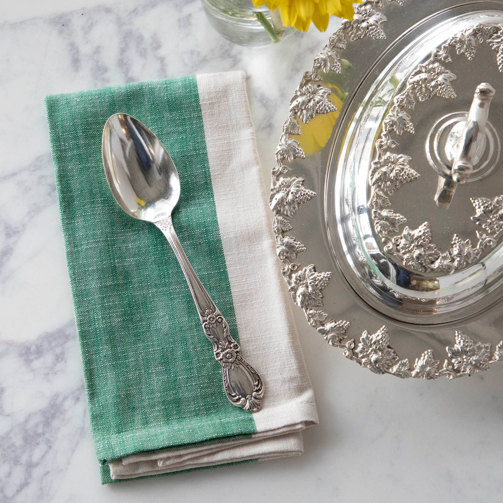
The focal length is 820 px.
how far away is the spoon bowl at (139, 169) from the folded napkin at (154, 292)
Tell me briefly.
Around 3.2in.

What's the camera's distance to the lid knob handle at (467, 146)? Tell me briefly.
Close to 18.0in.

What's the depth of the silver serving spoon in this frame? Tell me briefly.
The silver serving spoon sits about 21.0in away.

